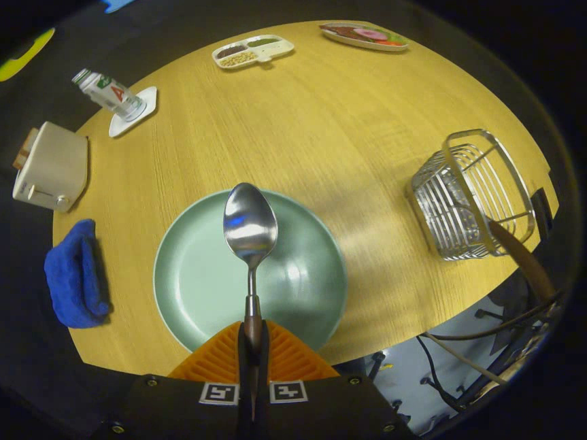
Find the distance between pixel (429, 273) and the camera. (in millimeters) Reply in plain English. From the viewpoint of this photo, pixel (429, 273) is 200 mm away.
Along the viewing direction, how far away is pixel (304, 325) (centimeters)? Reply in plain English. In this image, the depth of pixel (304, 325) is roughly 19 cm.
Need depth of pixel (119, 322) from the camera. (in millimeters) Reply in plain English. From the viewpoint of this photo, pixel (119, 322) is 221 mm away.
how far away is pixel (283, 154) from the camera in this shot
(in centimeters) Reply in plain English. The camera sees pixel (283, 154) at a depth of 25 cm.
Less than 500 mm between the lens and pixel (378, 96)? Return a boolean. True
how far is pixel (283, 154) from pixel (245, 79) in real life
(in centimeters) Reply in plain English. The straight-line distance between pixel (245, 79) and pixel (283, 154) is 21 cm.
